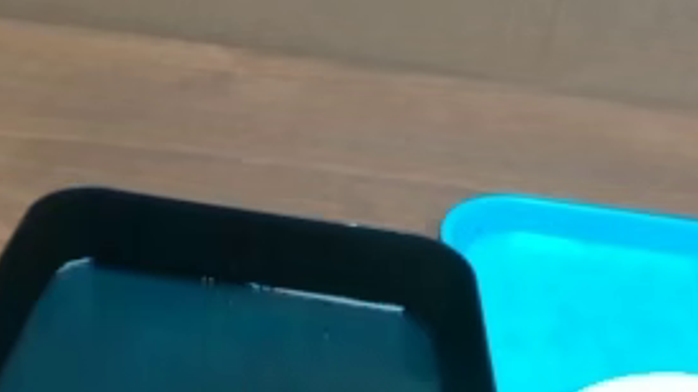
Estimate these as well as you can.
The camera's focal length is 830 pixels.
> i need the depth for the surface at 541,62
Report lengths in inches. Leave out the unit.
25
> i need the depth for the surface at 416,64
Report lengths in inches. Leave out the unit.
25
> i need the depth for the surface at 671,110
Report lengths in inches. Leave out the unit.
25
> i need the depth for the surface at 301,347
Report lengths in inches. Leave out the unit.
14
> i need the depth for the surface at 199,225
Report lengths in inches. Leave out the unit.
14
